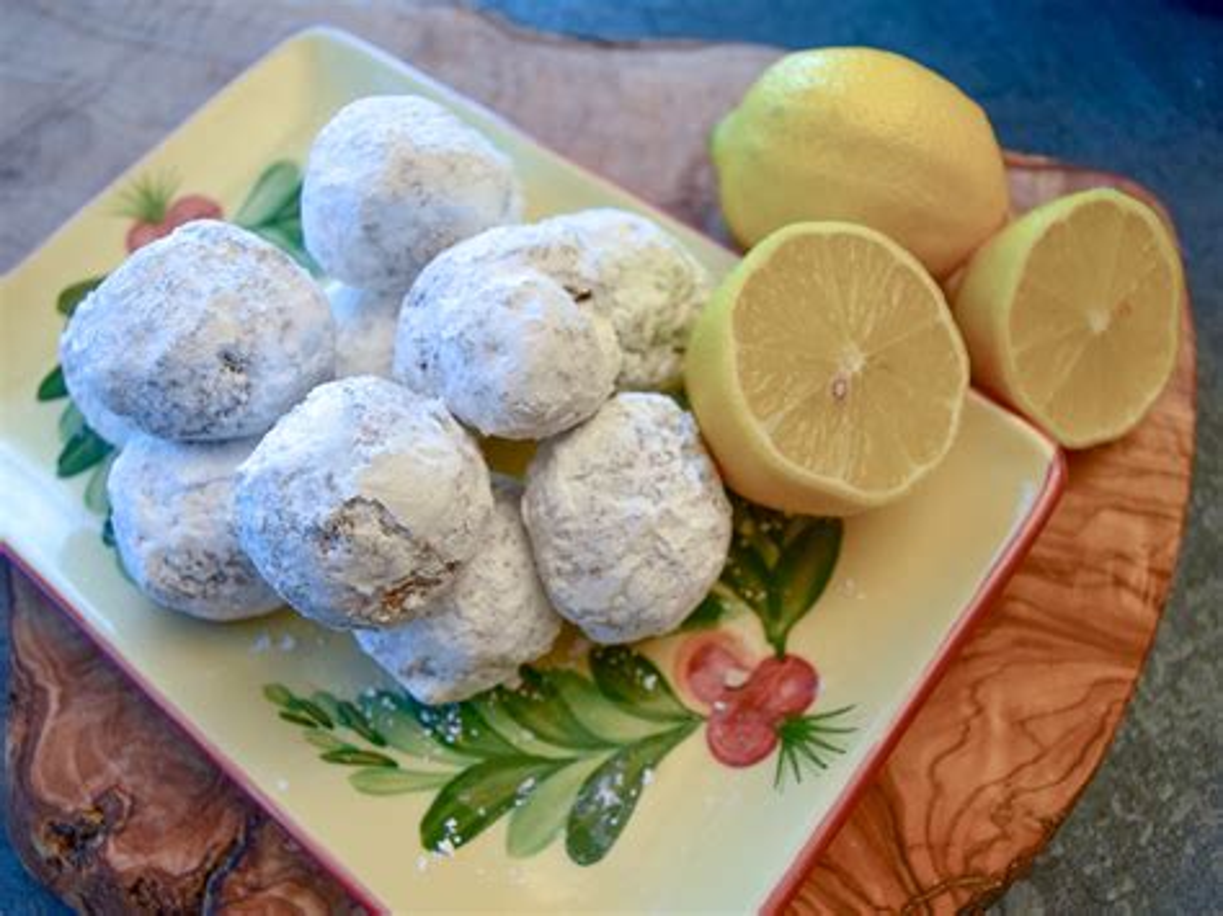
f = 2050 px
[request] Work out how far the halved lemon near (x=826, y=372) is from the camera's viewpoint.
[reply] Around 45.1 centimetres.
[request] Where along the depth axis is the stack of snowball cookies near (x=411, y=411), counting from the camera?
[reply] About 42.2 centimetres from the camera.
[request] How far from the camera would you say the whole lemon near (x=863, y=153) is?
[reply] It's about 47.7 centimetres away.
